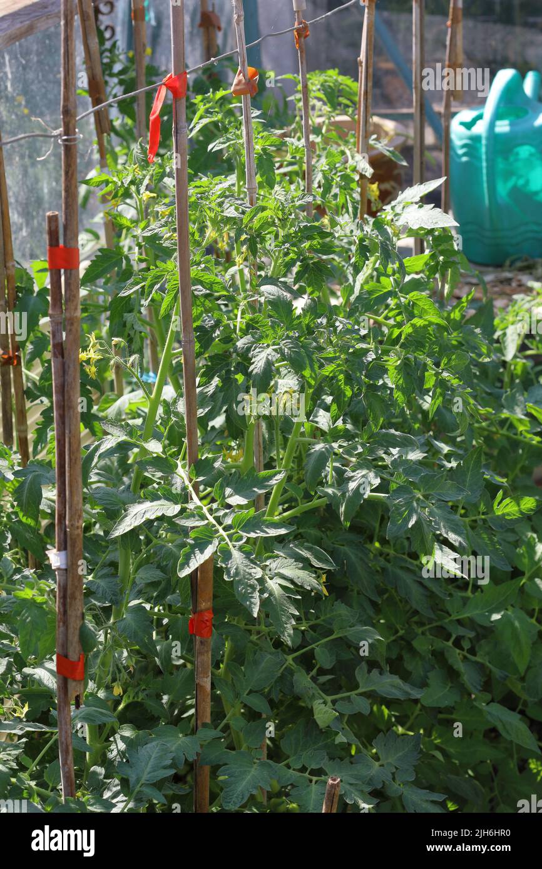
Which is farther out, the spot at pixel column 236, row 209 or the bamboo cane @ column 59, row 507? the spot at pixel column 236, row 209
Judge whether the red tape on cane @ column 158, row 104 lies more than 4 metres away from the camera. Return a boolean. false
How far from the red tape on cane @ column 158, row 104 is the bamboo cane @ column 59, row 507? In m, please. ~0.53 metres
